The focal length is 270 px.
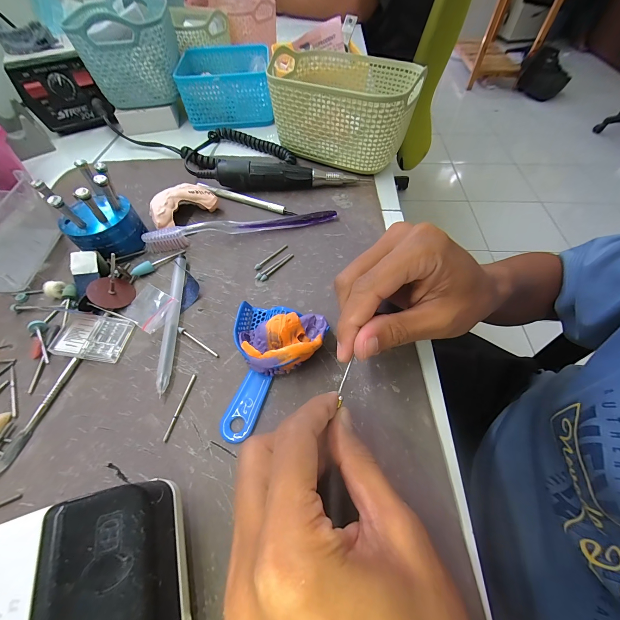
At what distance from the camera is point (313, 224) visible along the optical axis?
0.914 feet

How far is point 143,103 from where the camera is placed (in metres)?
0.371

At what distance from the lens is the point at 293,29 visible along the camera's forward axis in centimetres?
71.1

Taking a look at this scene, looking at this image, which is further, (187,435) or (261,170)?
(261,170)

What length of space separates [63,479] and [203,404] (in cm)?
8.6

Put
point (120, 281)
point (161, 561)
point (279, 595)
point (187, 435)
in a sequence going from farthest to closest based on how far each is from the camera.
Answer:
point (120, 281)
point (187, 435)
point (161, 561)
point (279, 595)

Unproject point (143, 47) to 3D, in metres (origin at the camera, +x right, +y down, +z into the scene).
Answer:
(-0.202, -0.319, 0.325)

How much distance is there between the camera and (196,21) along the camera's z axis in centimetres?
48.4

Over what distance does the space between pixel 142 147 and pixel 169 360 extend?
1.124ft

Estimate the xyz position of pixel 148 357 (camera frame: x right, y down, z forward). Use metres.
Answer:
(-0.121, 0.035, 0.201)

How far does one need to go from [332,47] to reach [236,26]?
0.213 meters

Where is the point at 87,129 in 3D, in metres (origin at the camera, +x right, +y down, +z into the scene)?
(-0.337, -0.274, 0.405)

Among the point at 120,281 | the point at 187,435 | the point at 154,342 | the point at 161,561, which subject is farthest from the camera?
the point at 120,281

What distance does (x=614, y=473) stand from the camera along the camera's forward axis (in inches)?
7.06

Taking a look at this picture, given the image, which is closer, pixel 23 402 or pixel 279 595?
pixel 279 595

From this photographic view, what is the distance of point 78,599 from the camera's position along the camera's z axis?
8.7 centimetres

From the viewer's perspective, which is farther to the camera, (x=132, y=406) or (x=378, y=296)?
(x=132, y=406)

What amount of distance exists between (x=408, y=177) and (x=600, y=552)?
171.9 cm

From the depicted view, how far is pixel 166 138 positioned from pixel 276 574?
0.523 meters

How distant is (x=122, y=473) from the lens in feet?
0.522

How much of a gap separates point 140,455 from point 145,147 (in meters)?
0.397

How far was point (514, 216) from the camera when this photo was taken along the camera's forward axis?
1.548 metres

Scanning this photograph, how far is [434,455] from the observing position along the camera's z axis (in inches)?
6.41
